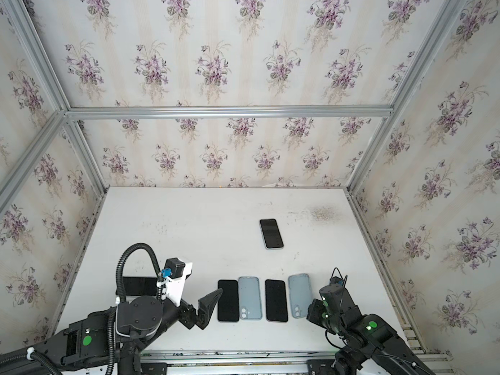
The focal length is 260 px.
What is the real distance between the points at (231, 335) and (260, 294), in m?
0.169
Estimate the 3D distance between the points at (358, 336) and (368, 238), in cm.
62.9
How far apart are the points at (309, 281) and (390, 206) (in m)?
0.462
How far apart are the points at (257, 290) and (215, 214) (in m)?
0.382
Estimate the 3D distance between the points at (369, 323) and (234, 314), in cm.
39.5
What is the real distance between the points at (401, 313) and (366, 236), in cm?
32.1
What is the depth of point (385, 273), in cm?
101.7
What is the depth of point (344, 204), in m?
1.197
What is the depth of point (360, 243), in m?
1.066
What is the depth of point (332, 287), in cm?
66.9
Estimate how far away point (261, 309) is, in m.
0.869
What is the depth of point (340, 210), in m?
1.177
